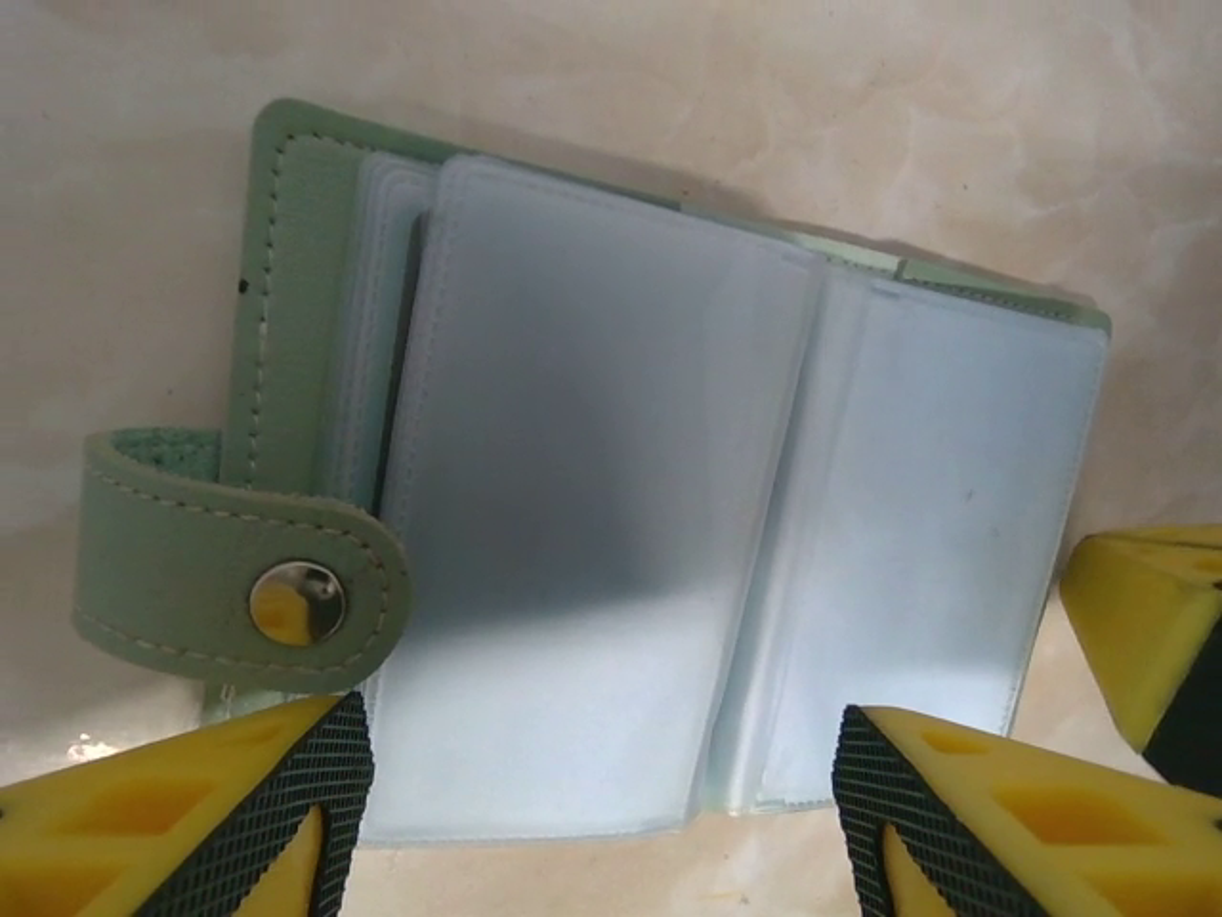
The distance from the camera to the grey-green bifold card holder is twelve centimetres.
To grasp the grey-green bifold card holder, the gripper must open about ten centimetres.
